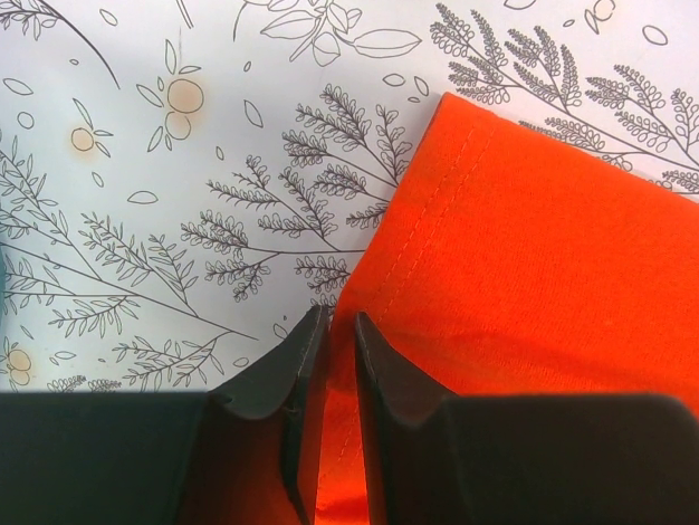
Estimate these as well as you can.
Input: What depth does the camera see pixel x=87, y=181 at?
Output: The camera is 6.2 inches from pixel x=87, y=181.
Input: I need to know which of pixel x=433, y=318 and pixel x=248, y=404 is farther from the camera.
Output: I'd go with pixel x=433, y=318.
Input: I'd like the distance from the camera to pixel x=185, y=408.
Output: The camera is 1.3 inches from pixel x=185, y=408.
Input: i need the depth for pixel x=658, y=257
Output: Pixel x=658, y=257 sits about 5.3 inches away.
Input: Tell me the distance from the camera to pixel x=683, y=242.
Output: Roughly 5.3 inches.
Input: Is pixel x=670, y=372 more distant from the camera than 3.1 inches?
Output: Yes
